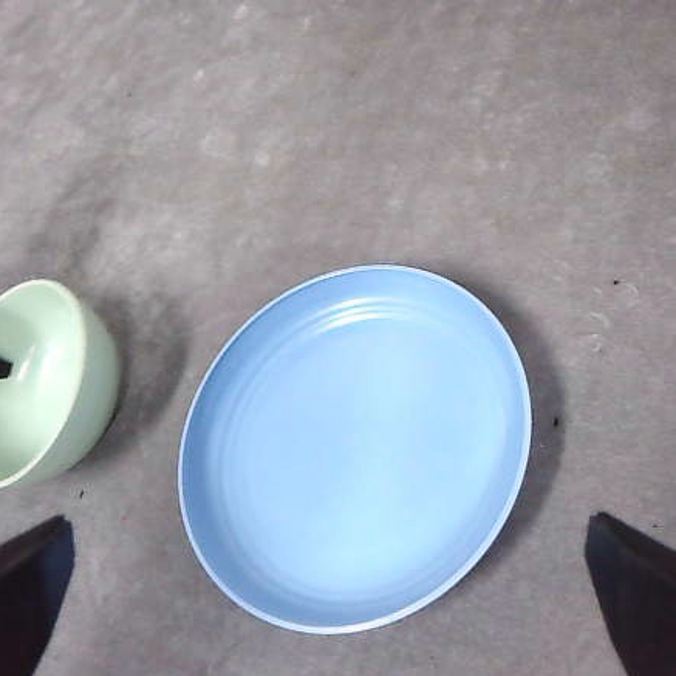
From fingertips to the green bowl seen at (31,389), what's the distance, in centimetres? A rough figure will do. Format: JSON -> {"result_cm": 43}
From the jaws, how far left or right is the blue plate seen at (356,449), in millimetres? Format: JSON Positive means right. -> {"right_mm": 14}
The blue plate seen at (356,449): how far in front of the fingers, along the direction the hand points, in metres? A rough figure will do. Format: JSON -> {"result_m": 0.23}
